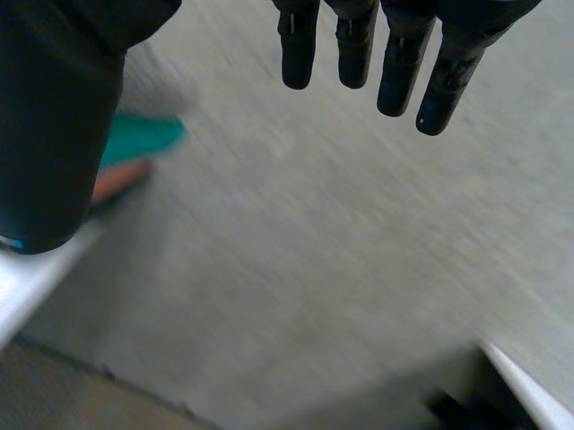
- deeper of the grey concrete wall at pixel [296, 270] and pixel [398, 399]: pixel [398, 399]
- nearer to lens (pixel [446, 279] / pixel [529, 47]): pixel [529, 47]
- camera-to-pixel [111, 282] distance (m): 0.82
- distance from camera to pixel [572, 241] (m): 0.80
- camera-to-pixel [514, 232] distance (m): 0.79
